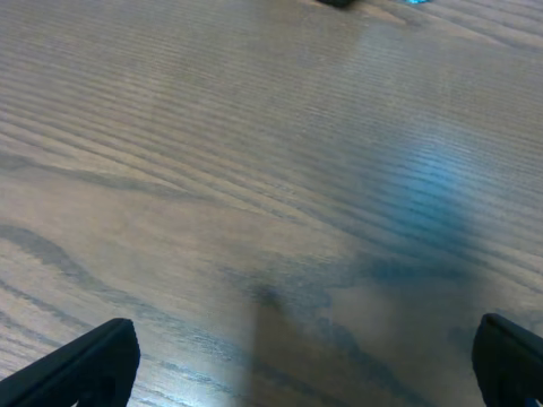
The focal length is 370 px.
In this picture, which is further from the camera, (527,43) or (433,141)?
(527,43)

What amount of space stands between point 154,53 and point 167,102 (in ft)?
0.155

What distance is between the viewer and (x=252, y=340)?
0.178 meters

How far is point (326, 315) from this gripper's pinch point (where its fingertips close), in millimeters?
91

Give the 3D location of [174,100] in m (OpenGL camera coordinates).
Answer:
(-0.063, 0.068, -0.247)

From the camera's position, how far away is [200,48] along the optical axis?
267 millimetres

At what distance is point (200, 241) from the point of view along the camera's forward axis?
0.203 m

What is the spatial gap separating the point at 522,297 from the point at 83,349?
192 mm

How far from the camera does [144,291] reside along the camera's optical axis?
0.634 feet

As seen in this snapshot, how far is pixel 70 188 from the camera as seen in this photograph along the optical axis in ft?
0.732

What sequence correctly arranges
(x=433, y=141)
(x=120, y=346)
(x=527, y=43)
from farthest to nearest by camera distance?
(x=527, y=43)
(x=433, y=141)
(x=120, y=346)

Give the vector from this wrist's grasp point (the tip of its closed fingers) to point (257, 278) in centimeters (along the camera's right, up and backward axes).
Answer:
(-1.3, -0.5, -9.6)

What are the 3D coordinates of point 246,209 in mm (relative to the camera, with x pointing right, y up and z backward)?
(-14, -3, -209)

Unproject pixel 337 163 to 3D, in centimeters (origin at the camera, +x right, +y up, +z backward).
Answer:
(4.0, 2.4, -21.8)

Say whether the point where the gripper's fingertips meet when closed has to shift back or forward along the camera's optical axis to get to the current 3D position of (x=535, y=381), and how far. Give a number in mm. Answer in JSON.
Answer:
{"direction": "back", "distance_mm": 31}

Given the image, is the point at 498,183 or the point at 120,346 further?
the point at 498,183

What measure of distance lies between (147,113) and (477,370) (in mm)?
228

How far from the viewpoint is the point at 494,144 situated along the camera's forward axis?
215 mm

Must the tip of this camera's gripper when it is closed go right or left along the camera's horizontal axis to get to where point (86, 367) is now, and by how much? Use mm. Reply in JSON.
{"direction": "left", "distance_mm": 46}

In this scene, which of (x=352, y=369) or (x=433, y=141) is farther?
(x=433, y=141)

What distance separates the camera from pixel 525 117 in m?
0.222

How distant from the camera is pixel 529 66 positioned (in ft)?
0.788

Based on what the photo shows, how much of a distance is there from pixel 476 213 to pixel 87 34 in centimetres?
29.4

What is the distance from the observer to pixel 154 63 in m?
0.263

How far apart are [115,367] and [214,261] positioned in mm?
105

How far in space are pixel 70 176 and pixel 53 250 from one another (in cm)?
4.6

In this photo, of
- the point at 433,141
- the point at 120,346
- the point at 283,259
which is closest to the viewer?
the point at 120,346
